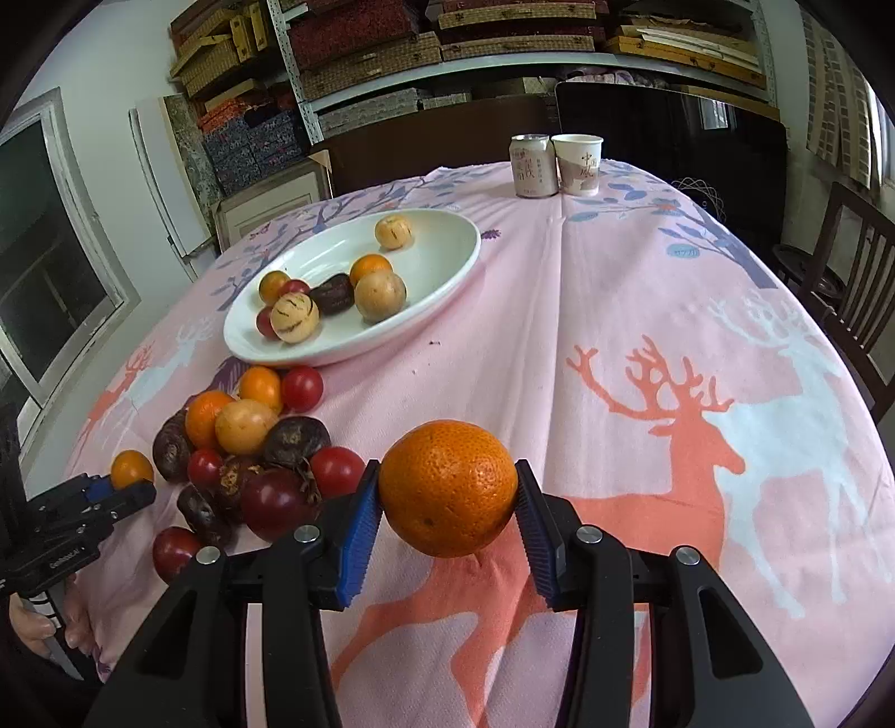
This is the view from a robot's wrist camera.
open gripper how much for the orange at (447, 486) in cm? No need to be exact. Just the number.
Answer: 4
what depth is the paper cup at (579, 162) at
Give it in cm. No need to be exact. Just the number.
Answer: 37
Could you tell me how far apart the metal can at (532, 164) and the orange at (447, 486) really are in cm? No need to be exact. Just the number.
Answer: 45
